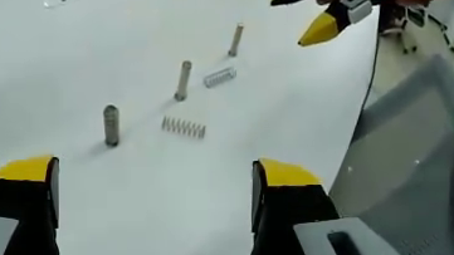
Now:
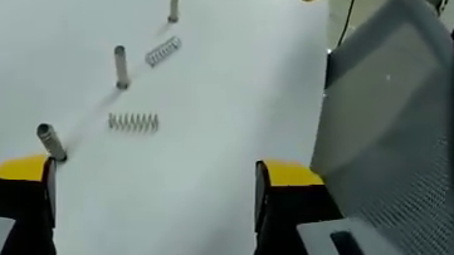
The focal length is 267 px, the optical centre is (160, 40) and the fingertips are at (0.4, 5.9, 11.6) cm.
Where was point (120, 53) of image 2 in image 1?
[186, 67]
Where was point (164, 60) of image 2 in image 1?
[219, 85]
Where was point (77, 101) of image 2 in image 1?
[137, 100]
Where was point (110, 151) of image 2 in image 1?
[160, 147]
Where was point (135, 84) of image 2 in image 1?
[189, 99]
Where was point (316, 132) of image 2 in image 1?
[338, 170]
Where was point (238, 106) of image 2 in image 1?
[276, 134]
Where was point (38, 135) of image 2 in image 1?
[104, 113]
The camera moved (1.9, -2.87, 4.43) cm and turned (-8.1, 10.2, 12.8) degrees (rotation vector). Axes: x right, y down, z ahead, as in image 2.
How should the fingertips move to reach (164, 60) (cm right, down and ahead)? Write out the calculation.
Match in image 1: (219, 85)
Lens distortion: small
Corrected for the turn = (219, 85) rotated by (8.1, -10.2, -12.8) degrees = (174, 38)
Parallax in y = 38 − 60 = -22 px
Pixels from centre = 38 − 40 = -2 px
Depth = (focal length × move down − pixels from centre × move ahead) / parallax = (267 × (-2.87) − (-2) × 4.43) / (-22) = (-766.29 − (-8.86)) / (-22) = -757.43 / (-22) = 34.4 cm
Right of the camera = (x − centre x) × depth / focal length = (164 − 160) × 34.4 / 267 = 0.5 cm
Down from the camera = (y − centre y) × depth / focal length = (60 − 40) × 34.4 / 267 = 2.6 cm
Offset = (right, down, depth) − fingertips = (0.5, 2.6, 34.4) − (0.4, 5.9, 11.6) = (0.1, -3.3, 22.8) cm
If I closed now, would that point be between the fingertips? no
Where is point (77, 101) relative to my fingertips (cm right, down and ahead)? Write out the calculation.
Match in image 1: (137, 100)
Lens distortion: too large to triangulate
Depth ≈ 28.9 cm
Right of the camera ≈ -9.5 cm
Down from the camera ≈ 6.9 cm
Offset = (right, down, depth) − fingertips = (-9.5, 6.9, 28.9) − (0.4, 5.9, 11.6) = (-9.9, 1.0, 17.3) cm
If I closed now, would that point be between the fingertips? no
